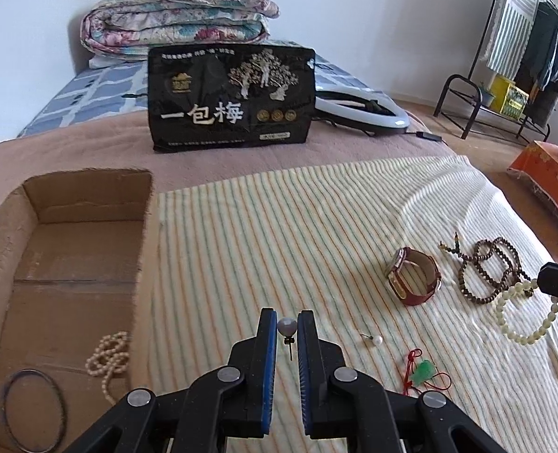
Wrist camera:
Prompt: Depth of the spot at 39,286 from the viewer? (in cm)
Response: ~19.5 centimetres

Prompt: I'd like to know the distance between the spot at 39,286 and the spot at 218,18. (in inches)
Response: ~41.3 inches

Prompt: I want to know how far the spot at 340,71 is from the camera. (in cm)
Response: ~94.4 centimetres

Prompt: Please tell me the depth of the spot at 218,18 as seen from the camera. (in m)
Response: ~0.844 metres

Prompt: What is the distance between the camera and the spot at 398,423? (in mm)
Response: ~60 millimetres

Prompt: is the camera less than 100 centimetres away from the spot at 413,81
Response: No

